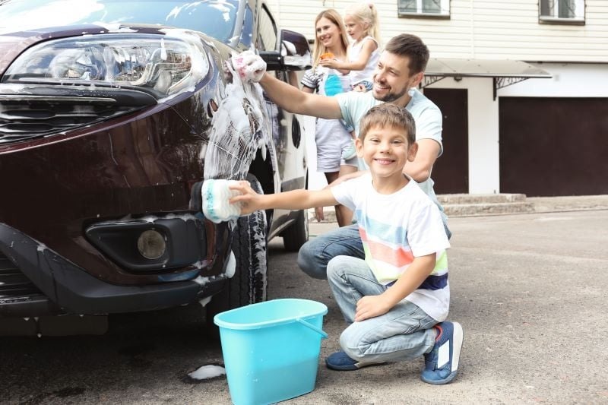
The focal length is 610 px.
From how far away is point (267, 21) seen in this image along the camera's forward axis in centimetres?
386

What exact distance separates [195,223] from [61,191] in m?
0.41

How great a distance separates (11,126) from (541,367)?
2.01 meters

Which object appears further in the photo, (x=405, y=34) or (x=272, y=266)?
(x=272, y=266)

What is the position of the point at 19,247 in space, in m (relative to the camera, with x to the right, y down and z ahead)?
(-0.81, 0.13, 1.75)

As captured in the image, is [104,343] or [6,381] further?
[104,343]

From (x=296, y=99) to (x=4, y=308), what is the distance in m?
1.59

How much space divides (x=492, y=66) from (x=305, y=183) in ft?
28.2

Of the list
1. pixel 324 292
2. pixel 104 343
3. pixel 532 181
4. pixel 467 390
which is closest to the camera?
pixel 467 390

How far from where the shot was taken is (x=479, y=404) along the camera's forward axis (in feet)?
6.50

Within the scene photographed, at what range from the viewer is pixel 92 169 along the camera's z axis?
181cm

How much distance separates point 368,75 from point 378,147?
6.77 ft

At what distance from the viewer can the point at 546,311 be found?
3.15 m

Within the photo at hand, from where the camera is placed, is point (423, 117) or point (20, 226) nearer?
point (20, 226)

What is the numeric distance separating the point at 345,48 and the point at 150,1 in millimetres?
1692

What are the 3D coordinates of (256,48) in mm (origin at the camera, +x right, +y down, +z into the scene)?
(-230, -747, 2963)

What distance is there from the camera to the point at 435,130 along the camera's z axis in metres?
2.66

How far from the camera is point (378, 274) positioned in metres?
2.31

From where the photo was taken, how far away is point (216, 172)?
2072 millimetres

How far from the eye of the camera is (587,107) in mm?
13039

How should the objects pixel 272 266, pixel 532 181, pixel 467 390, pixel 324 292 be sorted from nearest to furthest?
1. pixel 467 390
2. pixel 324 292
3. pixel 272 266
4. pixel 532 181

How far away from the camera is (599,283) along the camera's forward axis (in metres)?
3.79

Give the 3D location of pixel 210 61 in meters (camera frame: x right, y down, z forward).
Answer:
(-0.32, -0.48, 2.09)
